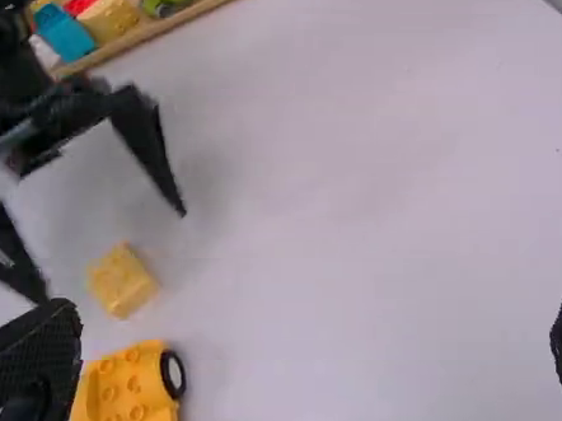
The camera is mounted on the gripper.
[request] Determine if the yellow vehicle is positioned left of the end effector.
[reply] Yes.
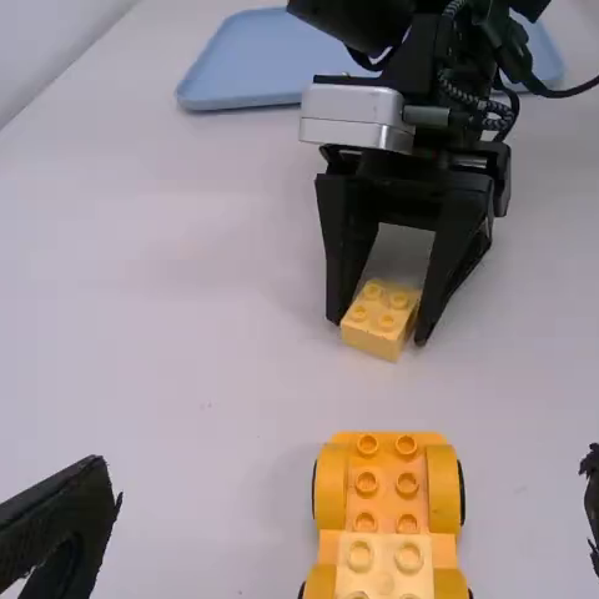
[request] Determine if the yellow block at x=379, y=567 is positioned left of the end effector.
[reply] No.
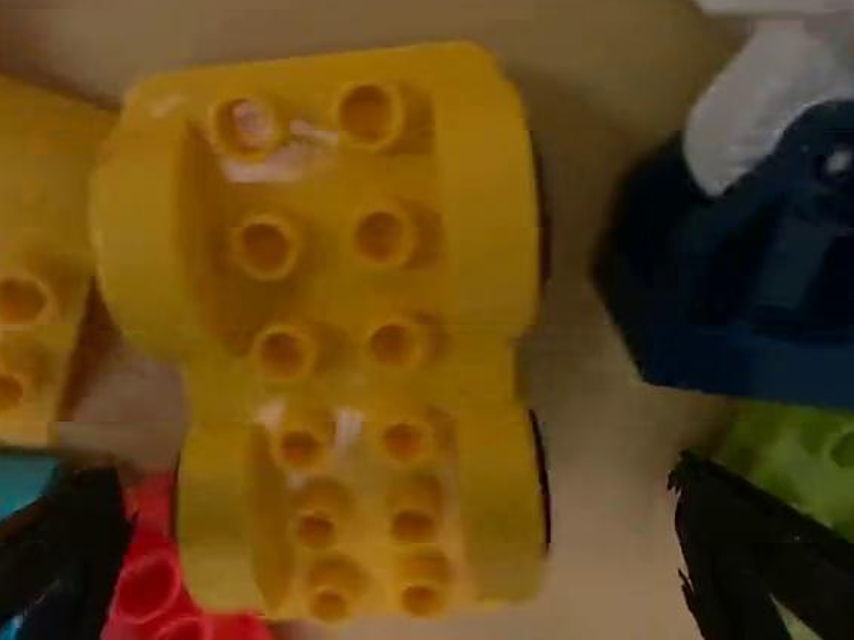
[request] Determine if the yellow block at x=317, y=222 is positioned left of the end effector.
[reply] Yes.
